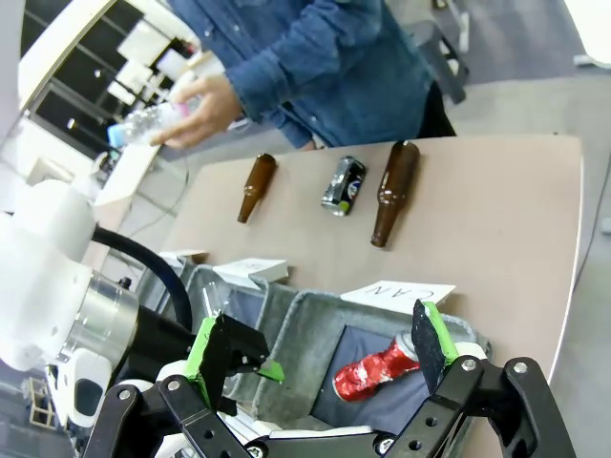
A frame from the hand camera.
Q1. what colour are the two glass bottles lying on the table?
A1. they're brown.

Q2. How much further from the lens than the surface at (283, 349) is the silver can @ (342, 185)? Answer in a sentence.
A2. In this image, the silver can @ (342, 185) is behind the surface at (283, 349) by roughly 14.7 centimetres.

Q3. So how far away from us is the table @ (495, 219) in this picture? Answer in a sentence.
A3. In camera coordinates, the table @ (495, 219) has a depth of 46.9 centimetres.

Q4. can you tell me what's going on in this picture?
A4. a robot gripper is over some grey bins, one with a crushed can in it, while a person stands behind a table with bottles and a can lying on it.

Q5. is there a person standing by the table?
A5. yes, there is one.

